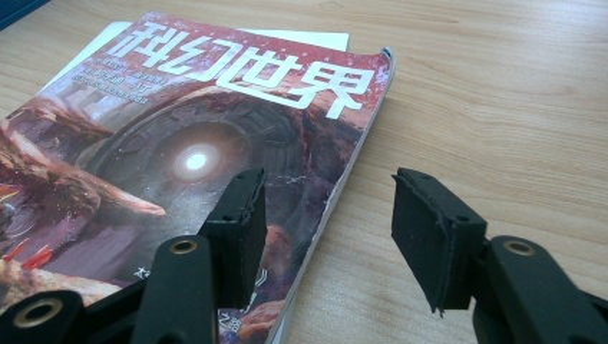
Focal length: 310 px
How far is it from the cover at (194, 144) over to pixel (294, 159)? Roughly 2.0 inches.
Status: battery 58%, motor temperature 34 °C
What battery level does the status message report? 58%
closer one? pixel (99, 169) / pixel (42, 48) Pixel (99, 169).
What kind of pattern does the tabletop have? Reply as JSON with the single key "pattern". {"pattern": "wood grain"}
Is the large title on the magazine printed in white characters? Yes, the large title is in white characters.
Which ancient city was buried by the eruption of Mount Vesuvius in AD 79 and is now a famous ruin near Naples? Pompeii
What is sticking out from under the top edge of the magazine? A pale sheet, like paper
